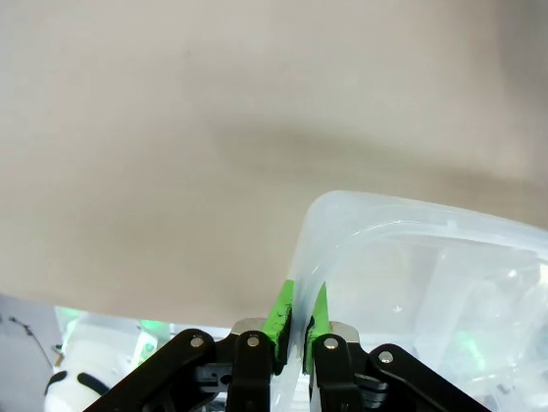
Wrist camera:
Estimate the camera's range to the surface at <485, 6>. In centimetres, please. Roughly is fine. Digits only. 33
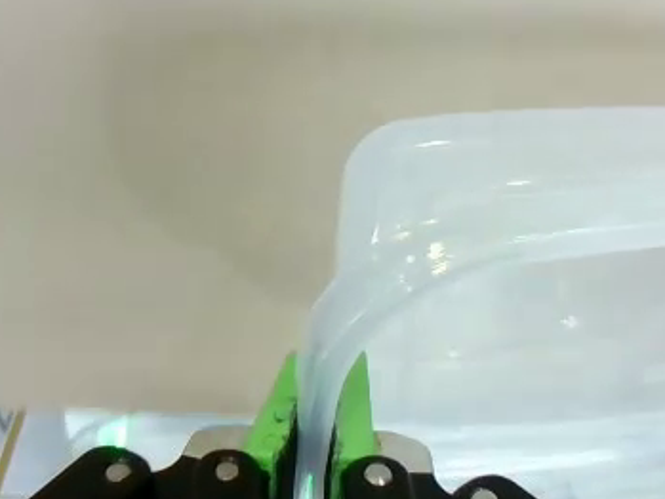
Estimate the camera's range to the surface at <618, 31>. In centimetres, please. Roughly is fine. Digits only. 26
